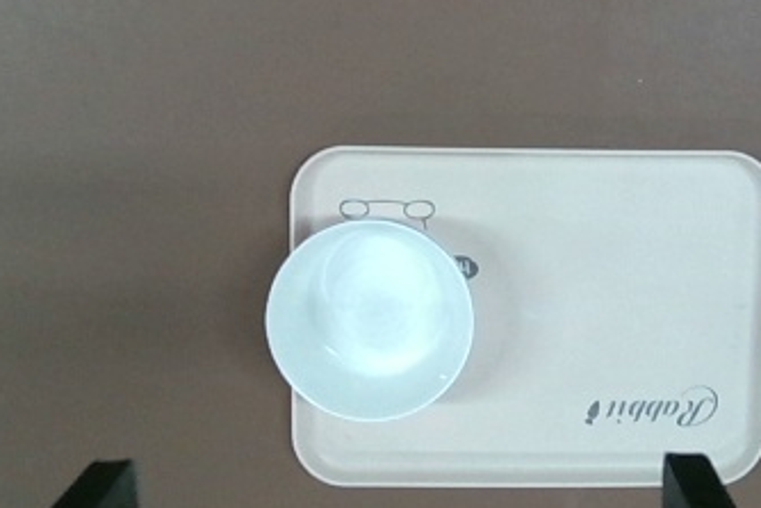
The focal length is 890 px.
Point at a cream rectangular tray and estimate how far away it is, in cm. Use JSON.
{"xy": [623, 283], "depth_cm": 56.6}
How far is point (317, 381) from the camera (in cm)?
52.3
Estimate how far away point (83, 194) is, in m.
0.553
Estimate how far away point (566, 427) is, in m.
0.574
